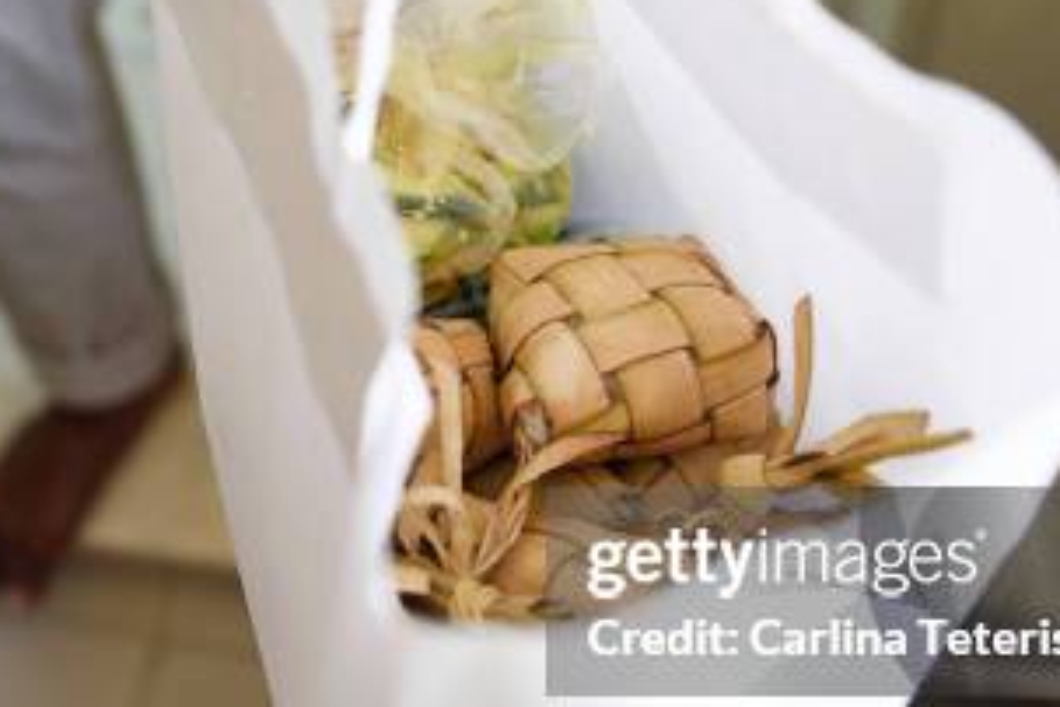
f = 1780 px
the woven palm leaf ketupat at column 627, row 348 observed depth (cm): 56
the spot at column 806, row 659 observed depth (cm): 51
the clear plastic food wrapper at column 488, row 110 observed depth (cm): 61
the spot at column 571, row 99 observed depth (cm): 61
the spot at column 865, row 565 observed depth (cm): 53
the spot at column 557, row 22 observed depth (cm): 60
